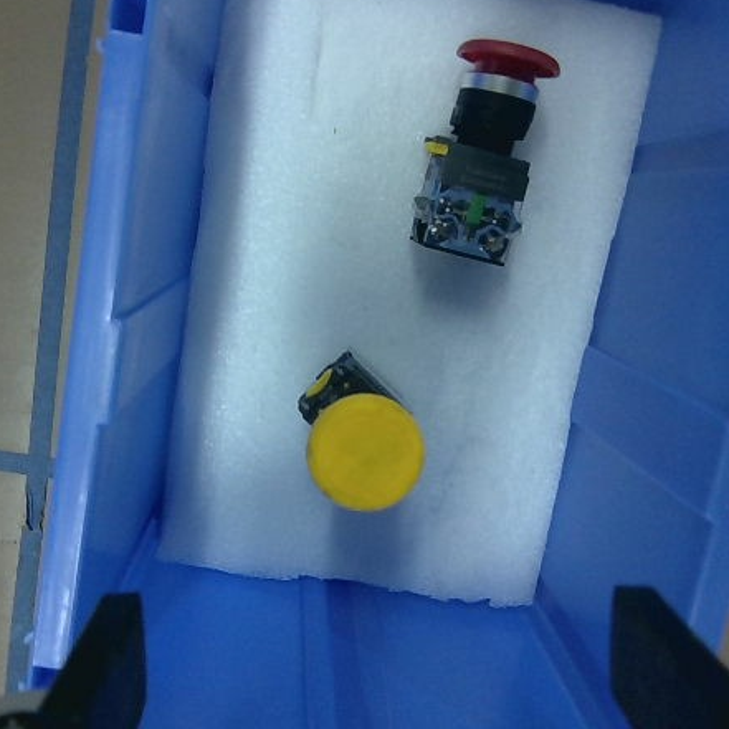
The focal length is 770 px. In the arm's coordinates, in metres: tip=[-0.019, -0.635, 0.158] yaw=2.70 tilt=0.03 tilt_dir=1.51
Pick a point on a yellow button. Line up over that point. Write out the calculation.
Yellow button: at (364, 455)
Where the gripper would land: (349, 476)
Gap right in the image ≈ 0.005 m
Gap up in the image ≈ 0.007 m
Image right, in the arm's axes = (cos(yaw), sin(yaw)) = (cos(2.70), sin(2.70)) = (-0.904, 0.427)
Image up, in the arm's axes = (-sin(yaw), cos(yaw)) = (-0.427, -0.904)
Move = gap right × image right + gap up × image up = 0.005 × (-0.904, 0.427) + 0.007 × (-0.427, -0.904) = (-0.008, -0.004) m
New position = tip + move = (-0.019, -0.635) + (-0.008, -0.004) = (-0.027, -0.639) m
Length of the move = √((-0.008)² + (-0.004)²) = 0.009 m
Already lined up (within 0.02 m)? 0.009 < 0.02, so yes
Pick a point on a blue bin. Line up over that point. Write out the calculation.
Blue bin: at (109, 349)
Where the gripper would land: (349, 476)
Gap right in the image ≈ -0.067 m
Gap up in the image ≈ 0.047 m
Image right, in the arm's axes = (cos(yaw), sin(yaw)) = (cos(2.70), sin(2.70)) = (-0.904, 0.427)
Image up, in the arm's axes = (-sin(yaw), cos(yaw)) = (-0.427, -0.904)
Move = gap right × image right + gap up × image up = -0.067 × (-0.904, 0.427) + 0.047 × (-0.427, -0.904) = (0.040, -0.071) m
New position = tip + move = (-0.019, -0.635) + (0.040, -0.071) = (0.021, -0.706) m
Length of the move = √(0.040² + (-0.071)²) = 0.081 m
Already lined up (within 0.02 m)? 0.081 ≥ 0.02, so no
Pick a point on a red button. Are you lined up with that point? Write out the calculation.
Red button: at (486, 151)
Where the gripper would land: (349, 476)
Gap right in the image ≈ 0.054 m
Gap up in the image ≈ 0.105 m
Image right, in the arm's axes = (cos(yaw), sin(yaw)) = (cos(2.70), sin(2.70)) = (-0.904, 0.427)
Image up, in the arm's axes = (-sin(yaw), cos(yaw)) = (-0.427, -0.904)
Move = gap right × image right + gap up × image up = 0.054 × (-0.904, 0.427) + 0.105 × (-0.427, -0.904) = (-0.094, -0.072) m
New position = tip + move = (-0.019, -0.635) + (-0.094, -0.072) = (-0.113, -0.707) m
Length of the move = √((-0.094)² + (-0.072)²) = 0.118 m
Lined up (within 0.02 m)? 0.118 ≥ 0.02, so no
